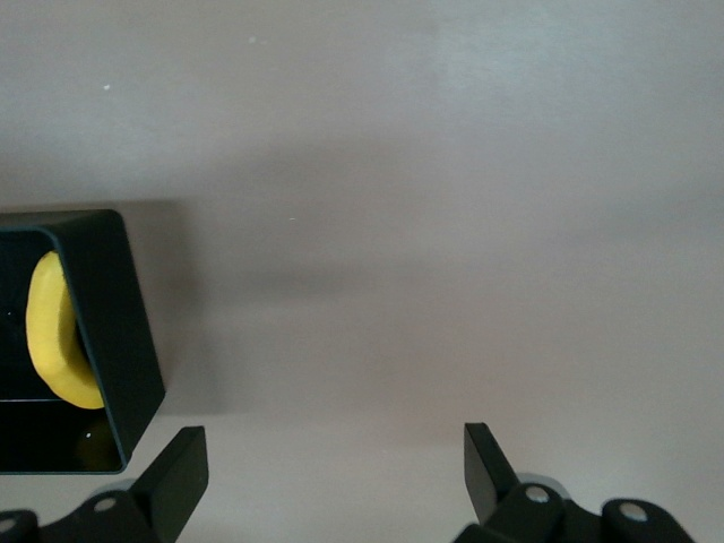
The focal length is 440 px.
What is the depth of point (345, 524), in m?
0.558
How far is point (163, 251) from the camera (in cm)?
43.6
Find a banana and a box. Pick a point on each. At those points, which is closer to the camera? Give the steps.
Banana: pixel (51, 333), depth ~ 43.7 cm
Box: pixel (108, 328), depth ~ 38.8 cm
Comparison: 38.8 < 43.7
Closer: box
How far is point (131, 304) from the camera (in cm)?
43.1
